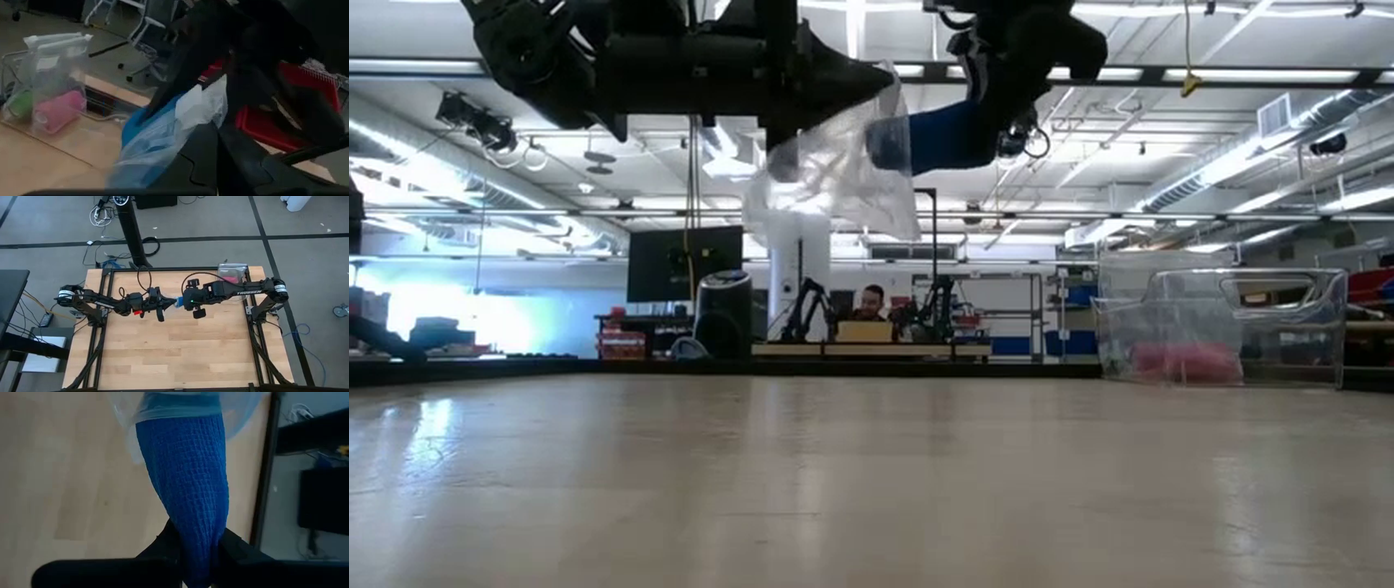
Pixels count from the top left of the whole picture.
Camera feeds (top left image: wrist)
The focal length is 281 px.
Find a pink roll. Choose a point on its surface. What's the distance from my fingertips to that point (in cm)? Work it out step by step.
Where the fingertips would meet: pixel (215, 131), depth: about 11.0 cm
Pink roll: pixel (59, 111), depth: about 47.6 cm
Ahead = object depth - fingertip depth = 47.6 - 11.0 = 36.6 cm
Right of the fingertips: about -23.3 cm
Down from the fingertips: about 3.1 cm
Distance = sqrt(ahead^2 + right^2 + down^2) = sqrt(36.6^2 + (-23.3)^2 + 3.1^2) = 43.5 cm
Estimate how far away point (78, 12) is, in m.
4.430
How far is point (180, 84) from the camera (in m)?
0.172
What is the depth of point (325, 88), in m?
1.989
